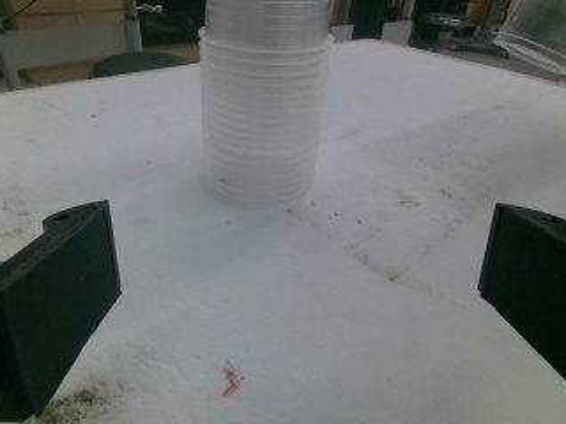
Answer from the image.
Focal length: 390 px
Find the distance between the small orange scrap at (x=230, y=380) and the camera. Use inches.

5.4 inches.

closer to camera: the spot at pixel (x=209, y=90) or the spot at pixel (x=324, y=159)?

The spot at pixel (x=209, y=90).

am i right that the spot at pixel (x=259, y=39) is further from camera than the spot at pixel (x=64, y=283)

Yep.

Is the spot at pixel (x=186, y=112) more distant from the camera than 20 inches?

Nope.

